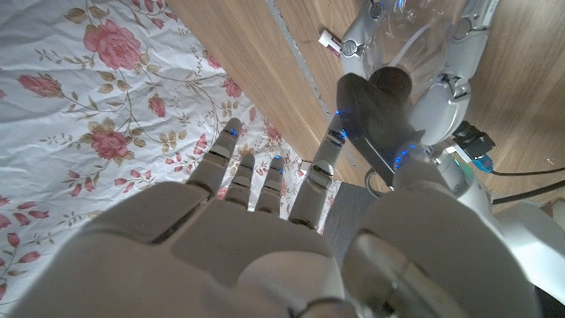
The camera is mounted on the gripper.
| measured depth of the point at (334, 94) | 18 inches |
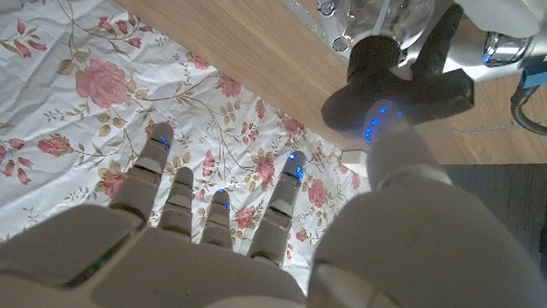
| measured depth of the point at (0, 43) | 15 inches |
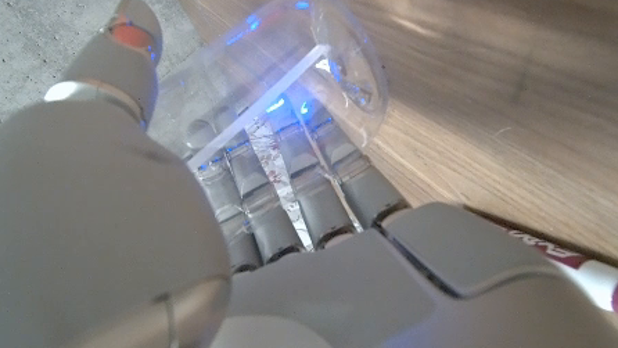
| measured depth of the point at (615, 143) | 4 inches |
